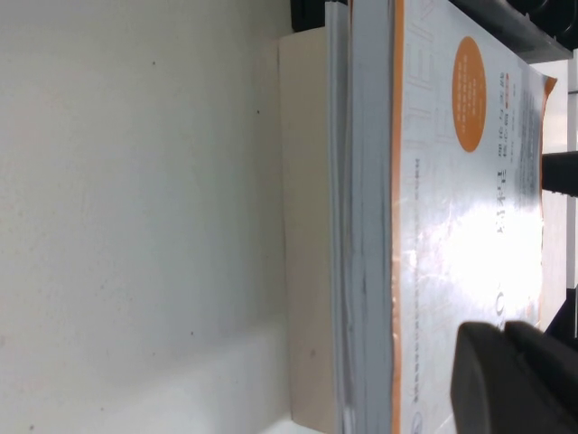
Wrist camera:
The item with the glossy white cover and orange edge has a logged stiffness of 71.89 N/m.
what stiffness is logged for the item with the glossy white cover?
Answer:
71.89 N/m
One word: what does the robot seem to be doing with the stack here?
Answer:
Grasping
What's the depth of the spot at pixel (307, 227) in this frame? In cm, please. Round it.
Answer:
28 centimetres.
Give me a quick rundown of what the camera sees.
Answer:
A stack of books or similar flat items runs up the frame, with a glossy white cover with orange details facing right. A plain off-white surface fills the left side. Dark gripper-like parts show at the right and lower right, with more black parts near the top.
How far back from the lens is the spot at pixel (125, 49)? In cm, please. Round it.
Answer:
About 21 centimetres from the camera.
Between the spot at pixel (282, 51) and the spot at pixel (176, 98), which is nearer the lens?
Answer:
The spot at pixel (176, 98).
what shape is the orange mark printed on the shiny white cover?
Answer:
Round, like an oval
